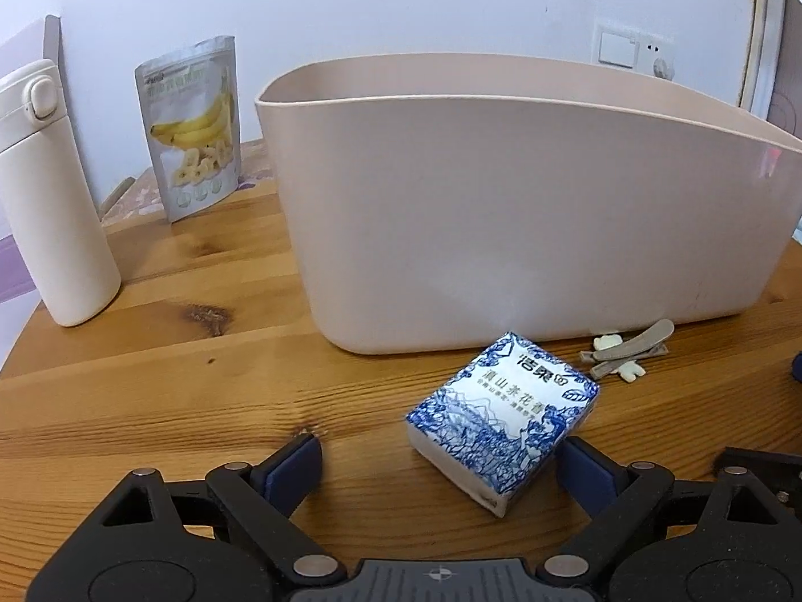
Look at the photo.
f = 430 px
Physically speaking, which is wider, the blue-and-white tissue pack or the banana-chip pouch?
Answer:
banana-chip pouch
Taking the banana-chip pouch as the fixed target, in which direction, right or left, must the beige plastic bin seen at (463, 199) travel within the frame?
Answer:
left
If the beige plastic bin seen at (463, 199) were slid to the blue-and-white tissue pack, which way would it move in the image, down or up?
Answer:
down
If the robot picked up the banana-chip pouch and carried it to the blue-and-white tissue pack, would that object end up farther from the camera or closer to it than where it started?
Answer:
closer
Toward the banana-chip pouch: must the blue-and-white tissue pack shift left or right in the frame?
Answer:
left
If the banana-chip pouch were slid to the beige plastic bin seen at (463, 199), which way would it move in the image, down or up?
Answer:
down
